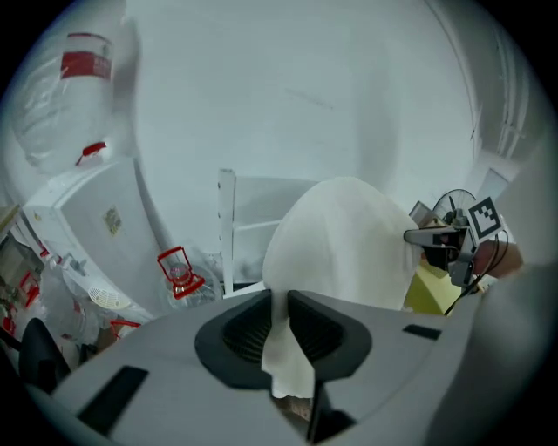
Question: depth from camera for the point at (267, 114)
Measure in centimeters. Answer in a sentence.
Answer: From the viewpoint of this photo, the point at (267, 114) is 32.1 cm away.

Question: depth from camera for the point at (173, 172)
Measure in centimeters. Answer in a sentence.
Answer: From the viewpoint of this photo, the point at (173, 172) is 32.4 cm away.

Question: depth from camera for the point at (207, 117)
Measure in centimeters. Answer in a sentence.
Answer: From the viewpoint of this photo, the point at (207, 117) is 27.5 cm away.

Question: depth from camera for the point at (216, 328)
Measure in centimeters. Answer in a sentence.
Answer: From the viewpoint of this photo, the point at (216, 328) is 5.0 cm away.

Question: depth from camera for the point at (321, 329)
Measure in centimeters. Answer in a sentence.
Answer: From the viewpoint of this photo, the point at (321, 329) is 6.4 cm away.

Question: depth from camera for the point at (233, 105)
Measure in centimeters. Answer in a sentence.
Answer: From the viewpoint of this photo, the point at (233, 105) is 27.8 cm away.

